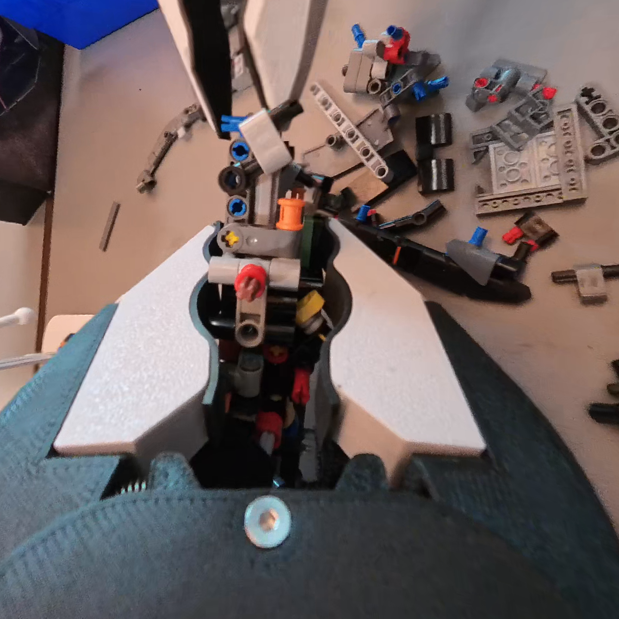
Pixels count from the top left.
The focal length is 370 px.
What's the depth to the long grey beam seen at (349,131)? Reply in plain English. The range from the camera to the long grey beam seen at (349,131) is 20.3 centimetres.
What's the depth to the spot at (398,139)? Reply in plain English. The range from the camera to the spot at (398,139) is 20.4 centimetres.
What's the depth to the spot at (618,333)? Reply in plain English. The range from the camera to the spot at (618,333) is 16.2 centimetres.
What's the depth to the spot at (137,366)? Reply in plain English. The range from the camera to the spot at (137,366) is 7.5 centimetres.
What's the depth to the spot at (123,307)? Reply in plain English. The range from the camera to the spot at (123,307) is 8.7 centimetres.
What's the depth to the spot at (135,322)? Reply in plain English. The range from the camera to the spot at (135,322) is 8.4 centimetres.
